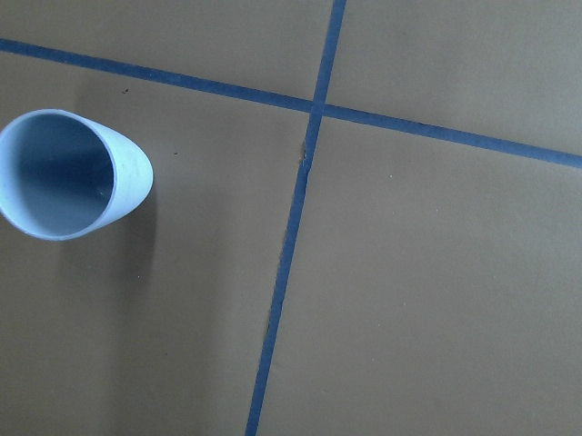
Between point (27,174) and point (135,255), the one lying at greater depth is point (135,255).
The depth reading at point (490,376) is 14.7 inches.
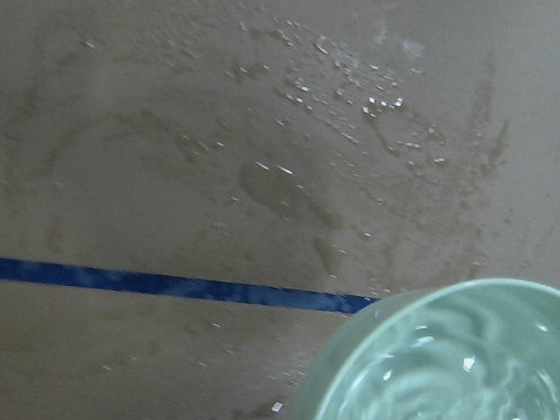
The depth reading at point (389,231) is 11.5 inches.
